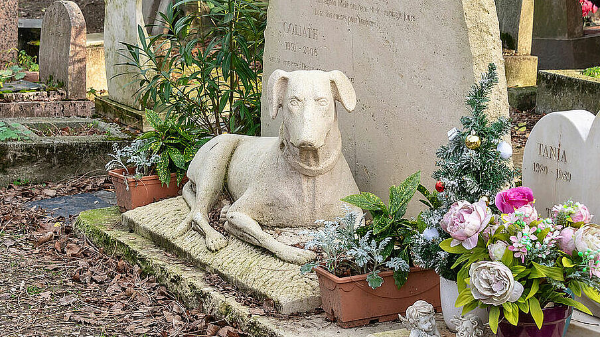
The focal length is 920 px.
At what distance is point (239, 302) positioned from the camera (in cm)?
450

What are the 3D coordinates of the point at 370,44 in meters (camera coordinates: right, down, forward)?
(0.38, -0.67, 4.97)

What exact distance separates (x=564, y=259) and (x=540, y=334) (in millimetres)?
295

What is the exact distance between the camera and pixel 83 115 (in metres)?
8.60

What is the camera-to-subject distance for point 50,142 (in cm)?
736

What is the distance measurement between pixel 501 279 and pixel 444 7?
161cm

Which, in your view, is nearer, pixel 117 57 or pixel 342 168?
pixel 342 168

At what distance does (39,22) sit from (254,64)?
7204mm

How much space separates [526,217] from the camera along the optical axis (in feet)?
11.3

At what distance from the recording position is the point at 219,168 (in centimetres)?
541

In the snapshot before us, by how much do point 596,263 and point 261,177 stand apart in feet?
6.87

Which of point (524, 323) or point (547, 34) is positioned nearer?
point (524, 323)

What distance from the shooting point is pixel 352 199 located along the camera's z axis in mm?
4193

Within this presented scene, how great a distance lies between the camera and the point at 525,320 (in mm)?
3392

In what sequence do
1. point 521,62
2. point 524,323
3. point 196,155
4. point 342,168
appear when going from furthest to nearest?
point 521,62, point 196,155, point 342,168, point 524,323

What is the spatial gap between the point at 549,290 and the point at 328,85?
171cm

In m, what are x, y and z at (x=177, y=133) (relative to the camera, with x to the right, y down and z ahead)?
(-0.82, -0.23, 6.15)

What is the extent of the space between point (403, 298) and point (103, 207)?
3.06 metres

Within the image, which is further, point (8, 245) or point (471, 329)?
point (8, 245)

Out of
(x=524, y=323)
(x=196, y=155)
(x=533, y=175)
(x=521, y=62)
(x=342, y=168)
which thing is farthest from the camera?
(x=521, y=62)

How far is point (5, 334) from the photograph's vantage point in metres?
4.57

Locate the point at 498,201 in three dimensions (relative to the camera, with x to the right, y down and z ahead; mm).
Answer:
(760, 126, 3557)

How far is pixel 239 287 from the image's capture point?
15.2 feet
